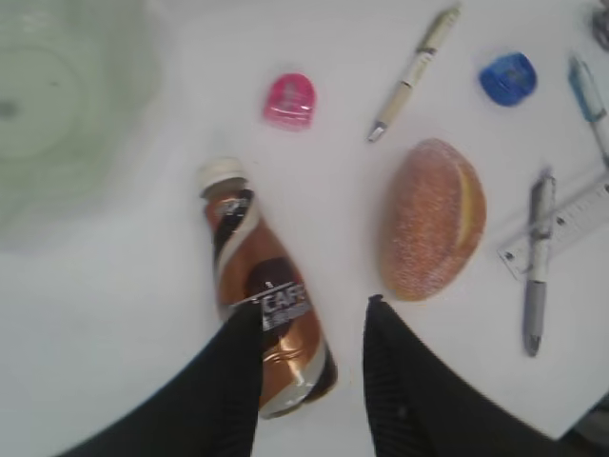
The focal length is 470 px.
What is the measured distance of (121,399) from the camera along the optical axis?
1.016 feet

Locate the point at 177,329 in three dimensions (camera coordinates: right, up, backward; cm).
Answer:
(-8.7, -8.0, -32.2)

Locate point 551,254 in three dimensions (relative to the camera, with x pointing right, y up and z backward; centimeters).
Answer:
(18.3, -3.1, -34.9)

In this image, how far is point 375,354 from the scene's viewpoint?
0.342 feet

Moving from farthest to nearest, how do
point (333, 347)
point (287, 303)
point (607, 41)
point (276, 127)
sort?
point (607, 41) > point (276, 127) > point (333, 347) > point (287, 303)

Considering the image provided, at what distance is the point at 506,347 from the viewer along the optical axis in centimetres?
34.3

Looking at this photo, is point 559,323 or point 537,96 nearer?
point 559,323

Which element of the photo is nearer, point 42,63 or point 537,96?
point 42,63

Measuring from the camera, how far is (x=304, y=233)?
34.5 cm

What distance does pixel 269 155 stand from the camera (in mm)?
356

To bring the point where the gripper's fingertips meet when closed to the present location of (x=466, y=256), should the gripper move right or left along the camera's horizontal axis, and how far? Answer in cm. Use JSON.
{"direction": "right", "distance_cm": 10.3}

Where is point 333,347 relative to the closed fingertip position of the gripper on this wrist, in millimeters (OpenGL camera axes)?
(18, -62, -210)

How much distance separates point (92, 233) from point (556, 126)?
0.37 meters

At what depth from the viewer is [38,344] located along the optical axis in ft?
1.02

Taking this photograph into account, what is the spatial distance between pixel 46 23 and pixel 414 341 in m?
0.38

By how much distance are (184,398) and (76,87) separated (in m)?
0.34

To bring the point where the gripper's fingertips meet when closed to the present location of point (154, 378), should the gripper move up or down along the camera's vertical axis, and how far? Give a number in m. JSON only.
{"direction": "down", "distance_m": 0.078}

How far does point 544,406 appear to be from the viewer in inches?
13.28

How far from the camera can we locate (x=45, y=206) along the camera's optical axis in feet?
1.09

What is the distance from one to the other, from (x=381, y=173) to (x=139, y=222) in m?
0.18

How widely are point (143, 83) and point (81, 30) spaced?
0.06m

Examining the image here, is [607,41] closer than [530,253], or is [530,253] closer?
[530,253]

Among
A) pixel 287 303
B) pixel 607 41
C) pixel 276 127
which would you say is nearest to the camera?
pixel 287 303

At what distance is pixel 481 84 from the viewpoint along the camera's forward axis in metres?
0.38

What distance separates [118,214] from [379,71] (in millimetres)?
229

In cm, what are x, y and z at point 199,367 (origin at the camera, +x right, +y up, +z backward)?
(-1.9, -2.8, -8.7)

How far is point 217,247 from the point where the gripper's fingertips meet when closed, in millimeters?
189
